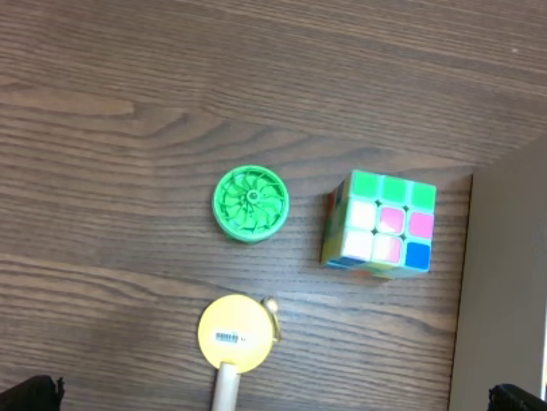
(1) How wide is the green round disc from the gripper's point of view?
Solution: 2.0 inches
